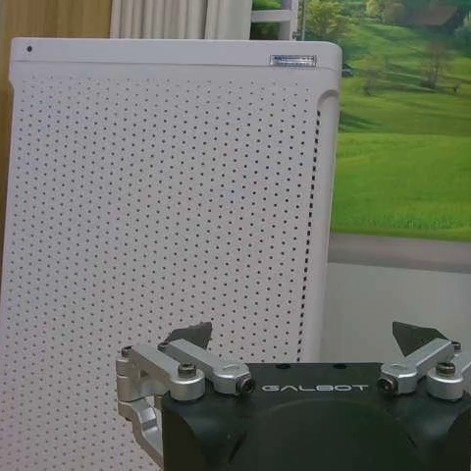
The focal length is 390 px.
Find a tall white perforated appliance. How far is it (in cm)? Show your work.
Pixel: (171, 172)
Endpoints: (5, 248), (325, 265)
Size in pixels = sqrt((325 - 5)^2 + (265 - 248)^2) = 320 px
Actual size ≈ 54.3 cm
Depth = focal length * actual size / size in pixels = 390 * 54.3 / 320 = 66.2 cm
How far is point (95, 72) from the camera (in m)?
0.626
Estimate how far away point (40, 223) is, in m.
0.646
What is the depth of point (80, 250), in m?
0.636
